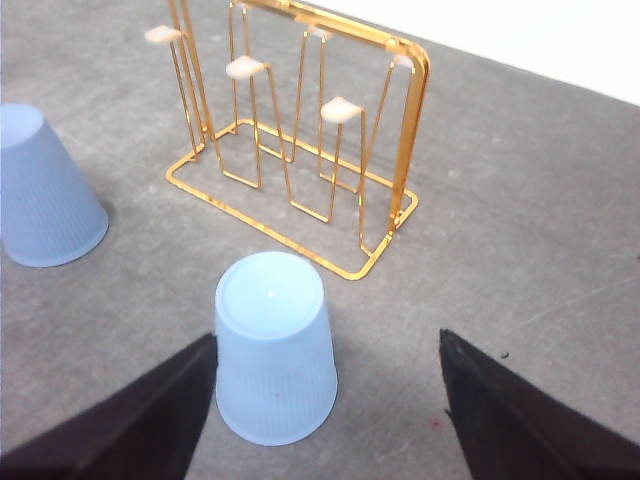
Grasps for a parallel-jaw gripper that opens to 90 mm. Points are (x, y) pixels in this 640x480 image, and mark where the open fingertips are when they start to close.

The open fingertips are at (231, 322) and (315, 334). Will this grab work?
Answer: No

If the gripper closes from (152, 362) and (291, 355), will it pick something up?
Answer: No

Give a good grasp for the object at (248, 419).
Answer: [[199, 343], [345, 330]]

